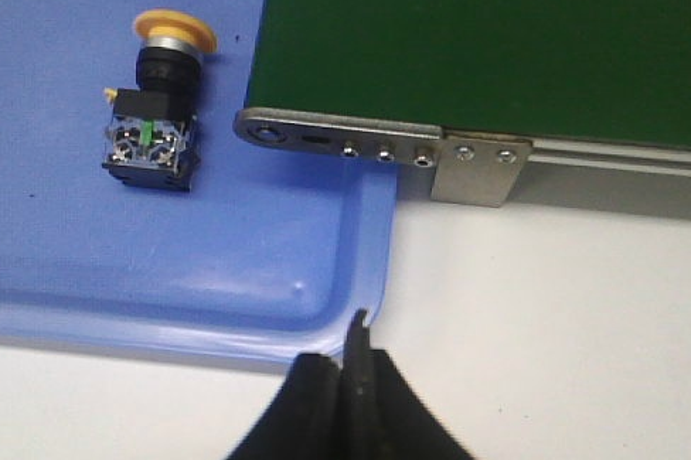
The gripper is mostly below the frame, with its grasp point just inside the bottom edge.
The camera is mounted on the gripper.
Sideways adjustment for the blue tray at (58, 269)? (Unit: centimeters) Use signs: + is right.
=> -12.6
Is the metal end bracket at (383, 149) on the gripper's right or left side?
=> right
If I'm the end effector, what's the offset to the button at (153, 111) from my fingertips? (Unit: centimeters) Positive means right and up and forward.
=> (-8.0, 1.6, 21.5)
I'd like the distance from the camera to the blue tray at (58, 269). (Unit: centimeters)
=> 32.3
For the hand to aim right at the metal end bracket at (383, 149), up or down according to its camera?
=> up
